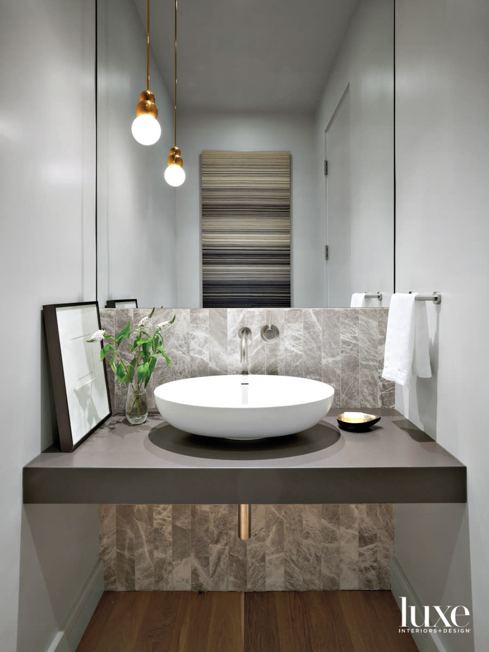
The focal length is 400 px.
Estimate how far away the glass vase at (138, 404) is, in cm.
136.5
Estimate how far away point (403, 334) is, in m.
1.273
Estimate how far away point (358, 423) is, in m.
1.321
